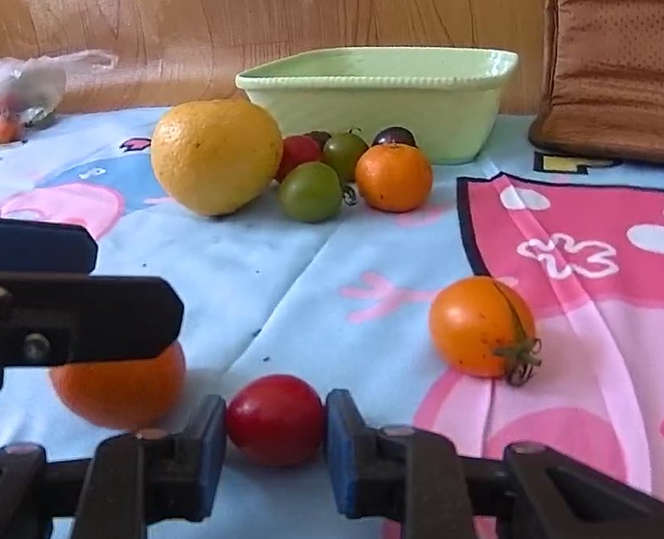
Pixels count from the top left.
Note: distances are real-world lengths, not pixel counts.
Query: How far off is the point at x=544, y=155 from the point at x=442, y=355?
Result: I get 20.8 centimeters.
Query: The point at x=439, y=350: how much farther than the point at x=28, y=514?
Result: About 10.9 centimeters.
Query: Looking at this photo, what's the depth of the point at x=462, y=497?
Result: It's 7.7 centimeters away.
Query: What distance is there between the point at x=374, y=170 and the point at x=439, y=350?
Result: It's about 12.0 centimeters.
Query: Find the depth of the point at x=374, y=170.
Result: Around 27.5 centimeters.
